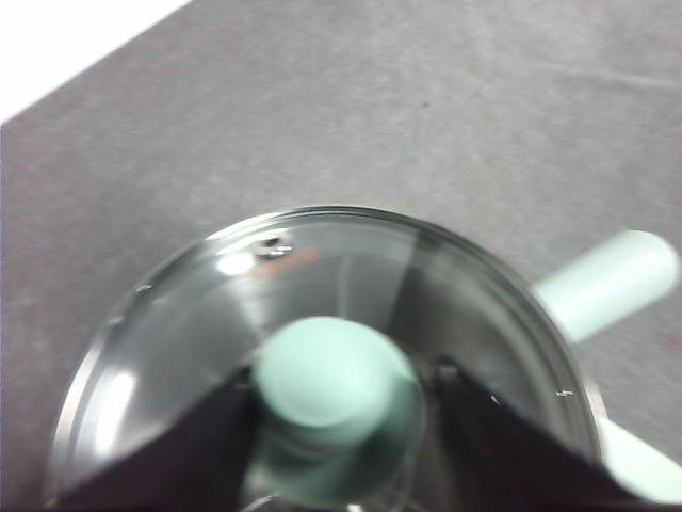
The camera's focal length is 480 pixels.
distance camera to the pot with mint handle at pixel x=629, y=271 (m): 0.201
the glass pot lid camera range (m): 0.184
